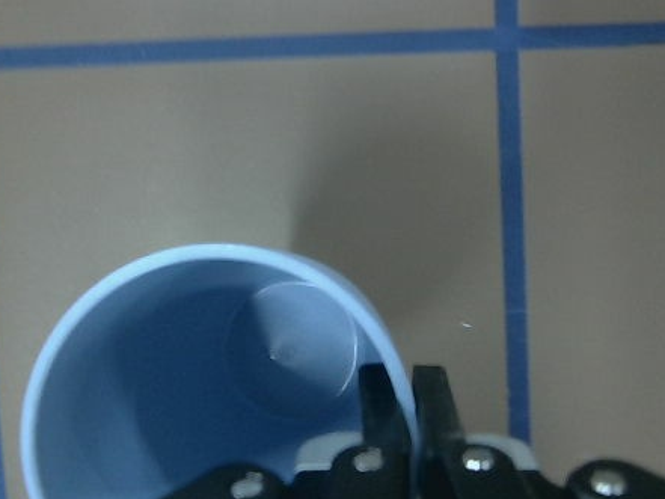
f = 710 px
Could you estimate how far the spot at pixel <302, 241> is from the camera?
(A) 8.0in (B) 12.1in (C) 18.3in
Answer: B
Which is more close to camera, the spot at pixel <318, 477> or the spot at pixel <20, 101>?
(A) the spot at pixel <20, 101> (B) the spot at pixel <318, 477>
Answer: B
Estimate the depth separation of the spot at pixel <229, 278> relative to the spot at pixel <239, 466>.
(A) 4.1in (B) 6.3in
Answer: A
